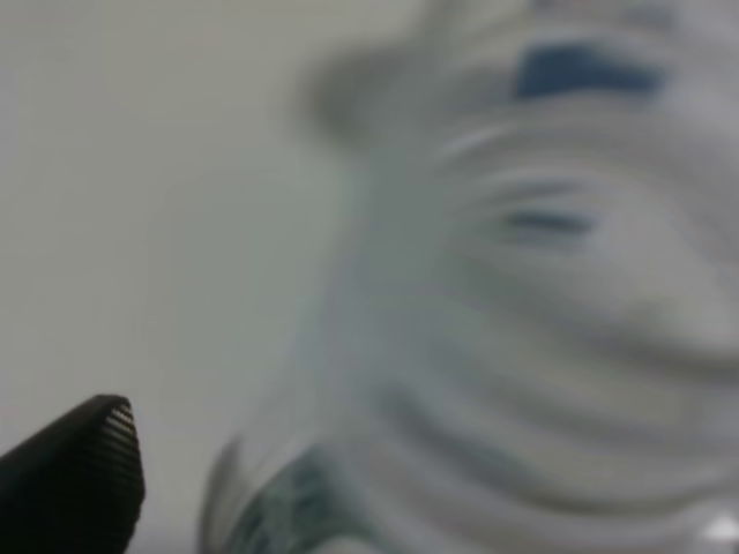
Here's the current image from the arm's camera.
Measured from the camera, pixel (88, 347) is 8.3in away.
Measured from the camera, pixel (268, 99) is 12.1in away.
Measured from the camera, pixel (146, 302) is 8.9in away.
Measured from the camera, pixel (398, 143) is 11.5in away.
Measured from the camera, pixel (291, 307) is 9.1in away.
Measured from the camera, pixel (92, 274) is 9.1in away.
